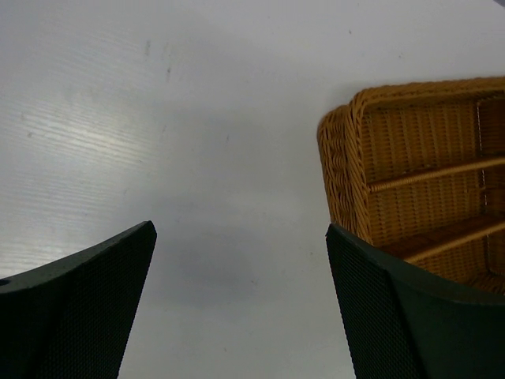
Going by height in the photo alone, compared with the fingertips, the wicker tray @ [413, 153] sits higher.
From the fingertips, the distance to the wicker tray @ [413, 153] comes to 0.339 m.
